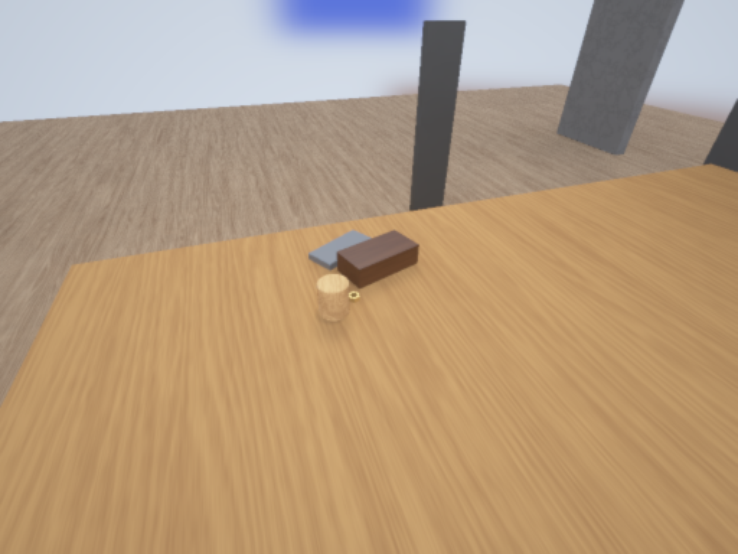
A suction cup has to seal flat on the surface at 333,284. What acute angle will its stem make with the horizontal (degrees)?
89 degrees
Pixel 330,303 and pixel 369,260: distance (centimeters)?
7.0 centimeters
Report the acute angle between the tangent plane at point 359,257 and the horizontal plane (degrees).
1 degree
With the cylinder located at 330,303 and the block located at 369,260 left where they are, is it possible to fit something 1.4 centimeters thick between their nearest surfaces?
yes
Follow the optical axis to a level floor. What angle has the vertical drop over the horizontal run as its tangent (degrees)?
36 degrees
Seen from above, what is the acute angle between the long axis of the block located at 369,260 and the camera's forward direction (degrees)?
53 degrees
